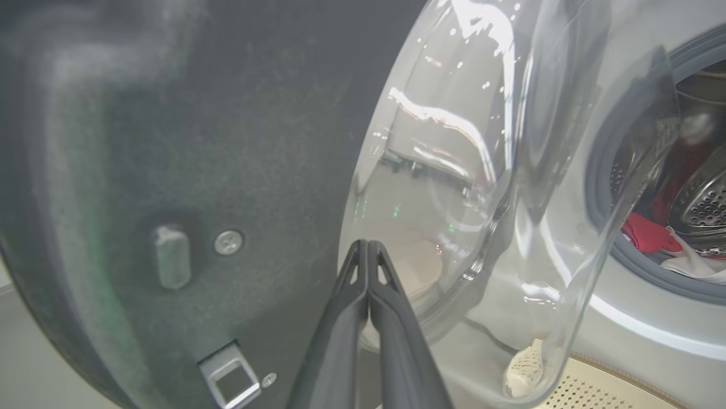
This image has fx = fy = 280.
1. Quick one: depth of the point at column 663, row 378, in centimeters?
Approx. 38.3 centimeters.
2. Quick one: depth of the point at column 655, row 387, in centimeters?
Approx. 38.9 centimeters.
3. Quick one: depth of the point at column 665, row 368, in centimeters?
Approx. 38.2 centimeters.
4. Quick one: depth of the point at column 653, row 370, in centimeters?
Approx. 38.8 centimeters.
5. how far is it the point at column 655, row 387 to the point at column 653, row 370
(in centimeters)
Approx. 3.0 centimeters.
